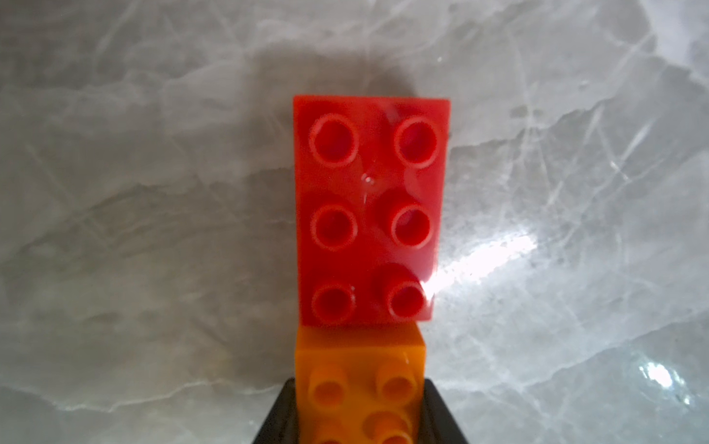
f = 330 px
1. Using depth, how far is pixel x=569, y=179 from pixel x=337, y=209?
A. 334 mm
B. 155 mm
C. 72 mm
C
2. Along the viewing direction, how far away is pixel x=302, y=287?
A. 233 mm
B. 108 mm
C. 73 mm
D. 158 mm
C
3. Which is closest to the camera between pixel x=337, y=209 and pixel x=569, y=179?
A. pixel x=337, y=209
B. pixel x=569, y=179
A
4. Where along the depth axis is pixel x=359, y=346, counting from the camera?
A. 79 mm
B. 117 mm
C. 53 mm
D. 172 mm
A
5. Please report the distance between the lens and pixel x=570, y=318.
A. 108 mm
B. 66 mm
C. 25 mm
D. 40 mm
A
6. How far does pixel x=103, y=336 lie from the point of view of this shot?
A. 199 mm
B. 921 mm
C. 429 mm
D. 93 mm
D
